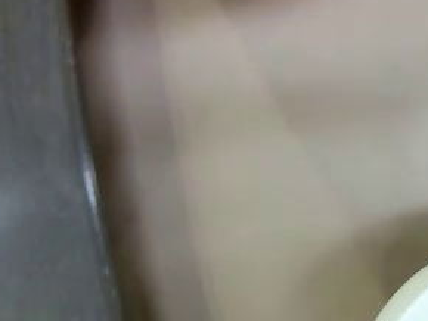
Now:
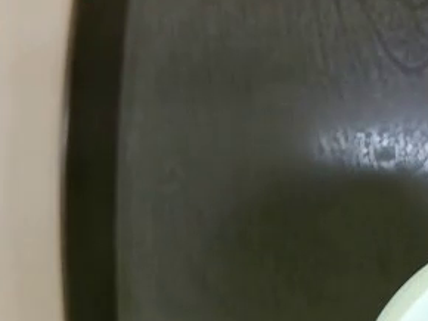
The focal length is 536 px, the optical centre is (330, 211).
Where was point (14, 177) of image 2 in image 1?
out of view
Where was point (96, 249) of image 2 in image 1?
out of view
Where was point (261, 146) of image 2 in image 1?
out of view
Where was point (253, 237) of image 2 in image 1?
out of view
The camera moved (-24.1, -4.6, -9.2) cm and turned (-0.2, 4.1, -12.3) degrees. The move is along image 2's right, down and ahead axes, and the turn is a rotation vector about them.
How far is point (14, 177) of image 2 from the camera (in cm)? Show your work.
In image 1: out of view, so can't triangulate
Depth ≈ 23.8 cm
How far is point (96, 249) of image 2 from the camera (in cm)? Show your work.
In image 1: out of view, so can't triangulate
Depth ≈ 23.6 cm
